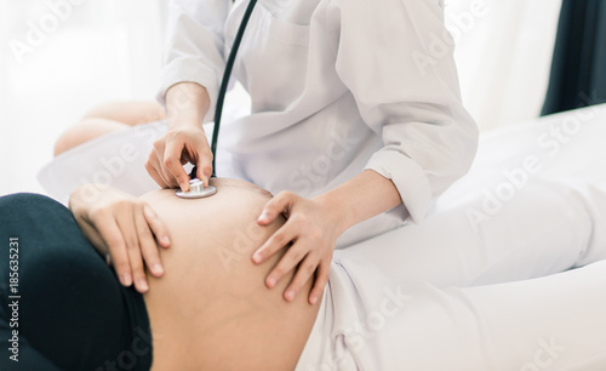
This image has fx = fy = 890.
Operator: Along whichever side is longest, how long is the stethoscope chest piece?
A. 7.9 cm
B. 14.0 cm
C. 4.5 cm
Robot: C
